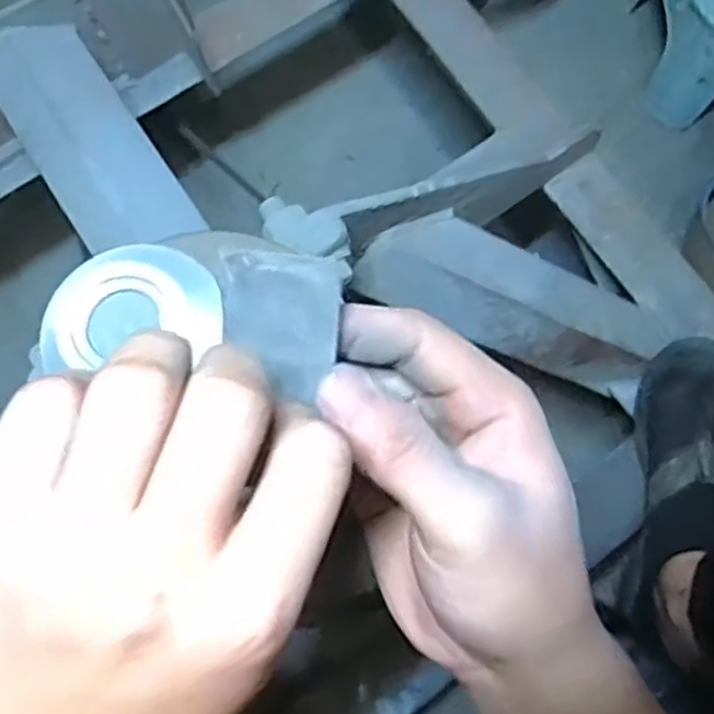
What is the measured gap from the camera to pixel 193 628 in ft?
0.589

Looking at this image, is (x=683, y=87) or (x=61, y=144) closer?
(x=61, y=144)

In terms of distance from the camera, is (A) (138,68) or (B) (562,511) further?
(A) (138,68)

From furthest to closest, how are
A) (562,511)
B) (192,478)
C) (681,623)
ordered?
(681,623), (562,511), (192,478)

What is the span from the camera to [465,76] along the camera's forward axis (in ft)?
2.389

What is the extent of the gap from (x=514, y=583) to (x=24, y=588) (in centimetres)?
12.1

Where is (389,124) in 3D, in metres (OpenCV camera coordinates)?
(0.043, -0.297, 0.989)

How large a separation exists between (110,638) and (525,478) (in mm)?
118

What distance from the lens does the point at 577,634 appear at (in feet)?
0.817

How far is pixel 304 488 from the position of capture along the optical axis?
194mm

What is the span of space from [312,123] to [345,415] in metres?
0.826

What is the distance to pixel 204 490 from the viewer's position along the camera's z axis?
180mm

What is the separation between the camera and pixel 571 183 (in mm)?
703

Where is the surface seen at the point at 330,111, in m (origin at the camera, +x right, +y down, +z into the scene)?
(-0.031, -0.312, 0.987)

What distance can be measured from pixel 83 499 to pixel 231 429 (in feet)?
0.110

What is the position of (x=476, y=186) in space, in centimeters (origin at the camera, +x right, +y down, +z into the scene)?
(8.8, -12.5, 56.4)

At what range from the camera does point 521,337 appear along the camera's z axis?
0.622 m

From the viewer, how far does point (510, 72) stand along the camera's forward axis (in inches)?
28.60

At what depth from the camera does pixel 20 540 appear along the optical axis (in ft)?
0.608

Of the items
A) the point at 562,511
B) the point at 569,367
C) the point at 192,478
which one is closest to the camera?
the point at 192,478

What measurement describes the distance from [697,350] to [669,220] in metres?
0.436

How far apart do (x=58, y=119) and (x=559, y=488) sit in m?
0.514
